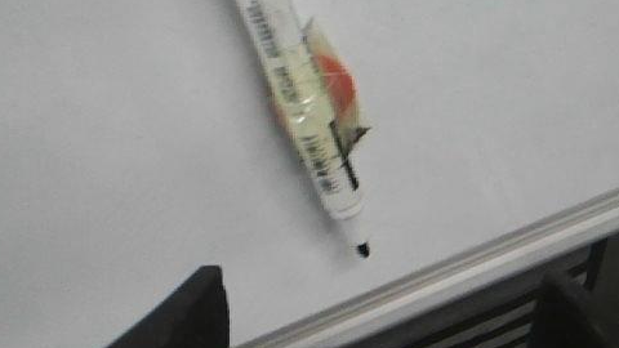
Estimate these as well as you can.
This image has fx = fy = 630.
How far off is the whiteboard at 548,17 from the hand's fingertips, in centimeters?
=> Roughly 16.3 centimeters.
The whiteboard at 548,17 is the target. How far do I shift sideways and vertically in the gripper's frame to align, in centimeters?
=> Right by 6.7 centimeters and up by 2.8 centimeters.
